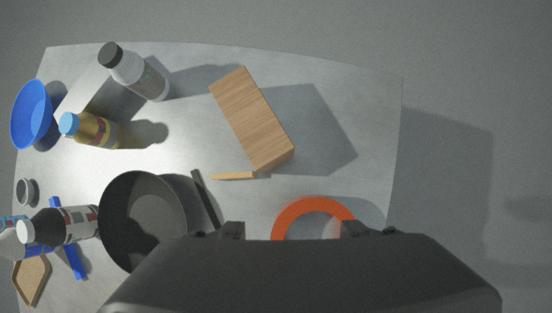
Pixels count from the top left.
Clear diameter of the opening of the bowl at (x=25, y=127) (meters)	0.138
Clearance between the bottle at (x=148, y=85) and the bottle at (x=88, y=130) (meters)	0.063
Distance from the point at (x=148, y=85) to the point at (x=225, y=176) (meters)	0.163
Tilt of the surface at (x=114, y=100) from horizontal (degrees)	90
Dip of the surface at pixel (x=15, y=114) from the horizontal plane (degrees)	62
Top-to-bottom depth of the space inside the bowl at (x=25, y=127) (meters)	0.044
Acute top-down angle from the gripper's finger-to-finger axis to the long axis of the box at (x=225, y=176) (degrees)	4
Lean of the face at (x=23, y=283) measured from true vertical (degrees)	90
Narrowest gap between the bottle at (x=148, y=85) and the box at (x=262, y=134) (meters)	0.096
